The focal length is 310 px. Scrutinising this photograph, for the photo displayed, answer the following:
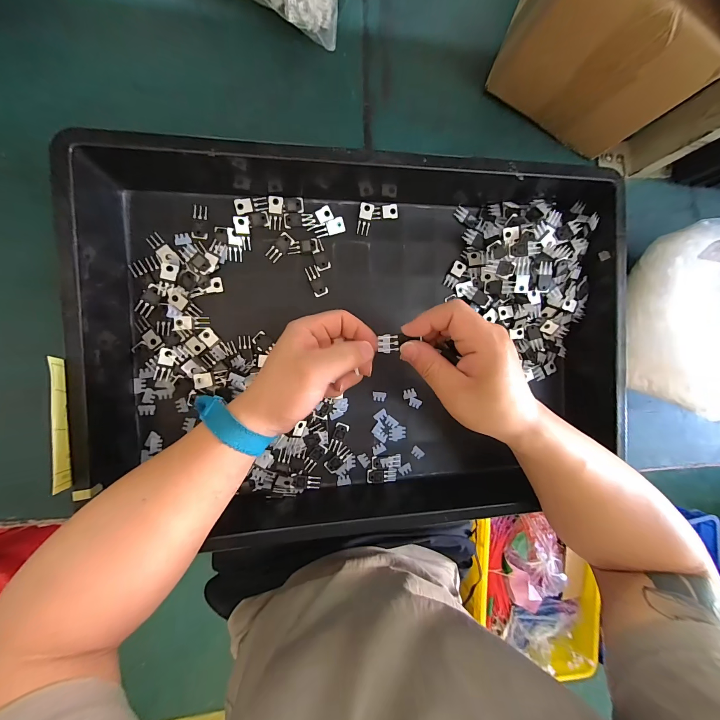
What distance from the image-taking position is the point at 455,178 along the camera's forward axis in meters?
0.370

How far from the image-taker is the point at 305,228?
35.1 centimetres

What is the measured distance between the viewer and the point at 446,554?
50.1 centimetres

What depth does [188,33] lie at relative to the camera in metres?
0.346

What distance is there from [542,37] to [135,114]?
1.395ft

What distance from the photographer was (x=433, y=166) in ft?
1.001

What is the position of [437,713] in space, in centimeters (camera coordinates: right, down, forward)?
(5.3, 24.3, 21.4)

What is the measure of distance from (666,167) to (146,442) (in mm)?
730

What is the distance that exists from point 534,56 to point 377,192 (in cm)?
20.8

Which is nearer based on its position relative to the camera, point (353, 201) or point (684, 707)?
point (684, 707)

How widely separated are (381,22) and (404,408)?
0.459m

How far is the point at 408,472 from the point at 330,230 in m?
0.301

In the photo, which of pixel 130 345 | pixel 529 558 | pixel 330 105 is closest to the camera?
pixel 130 345

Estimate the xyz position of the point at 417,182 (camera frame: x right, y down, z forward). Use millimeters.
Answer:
(67, -208, 364)

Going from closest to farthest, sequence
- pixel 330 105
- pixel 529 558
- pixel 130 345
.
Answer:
pixel 130 345 → pixel 330 105 → pixel 529 558

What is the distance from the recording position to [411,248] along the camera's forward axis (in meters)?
0.378

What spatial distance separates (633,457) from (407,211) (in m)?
0.469

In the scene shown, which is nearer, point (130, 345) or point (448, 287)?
point (130, 345)

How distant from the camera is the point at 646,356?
0.356 m

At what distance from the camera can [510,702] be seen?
224 mm

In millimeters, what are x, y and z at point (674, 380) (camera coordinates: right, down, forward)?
(350, 23, 347)

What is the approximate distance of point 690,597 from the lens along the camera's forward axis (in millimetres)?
253
